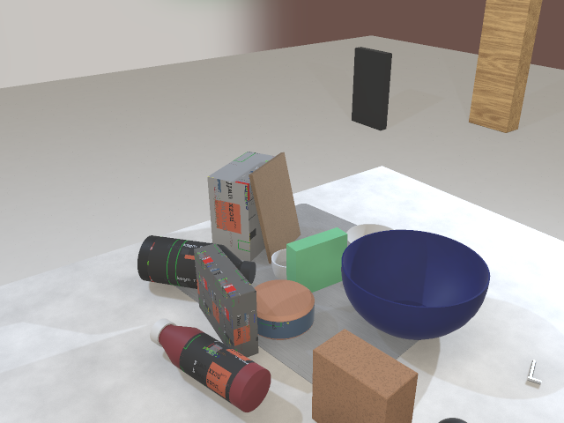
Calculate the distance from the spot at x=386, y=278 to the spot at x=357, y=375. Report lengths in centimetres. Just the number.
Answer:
27
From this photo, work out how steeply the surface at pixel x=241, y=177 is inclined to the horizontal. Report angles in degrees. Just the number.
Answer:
0
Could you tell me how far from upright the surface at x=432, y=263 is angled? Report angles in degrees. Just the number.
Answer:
26
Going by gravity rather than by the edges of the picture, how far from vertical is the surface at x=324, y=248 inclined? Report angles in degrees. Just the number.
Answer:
0
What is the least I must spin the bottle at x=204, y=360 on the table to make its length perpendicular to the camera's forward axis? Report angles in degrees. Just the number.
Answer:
40
